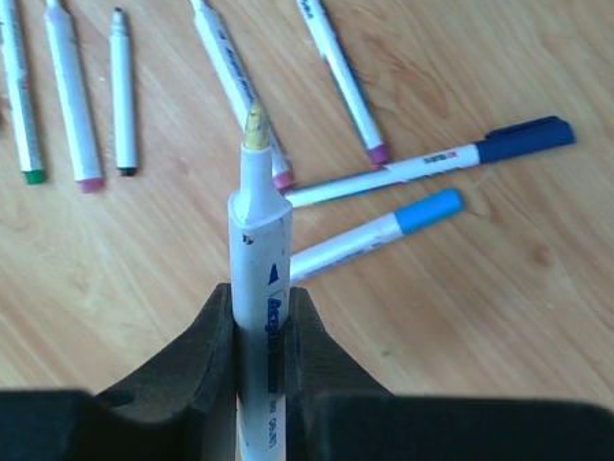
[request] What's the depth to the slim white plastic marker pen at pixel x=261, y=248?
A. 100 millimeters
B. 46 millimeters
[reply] A. 100 millimeters
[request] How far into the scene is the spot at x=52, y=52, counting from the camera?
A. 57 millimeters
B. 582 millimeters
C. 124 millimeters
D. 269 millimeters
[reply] D. 269 millimeters
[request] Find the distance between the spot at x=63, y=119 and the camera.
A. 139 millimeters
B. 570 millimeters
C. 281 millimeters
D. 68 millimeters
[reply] C. 281 millimeters
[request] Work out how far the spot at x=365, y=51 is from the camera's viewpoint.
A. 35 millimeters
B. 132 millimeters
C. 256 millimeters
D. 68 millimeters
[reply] C. 256 millimeters
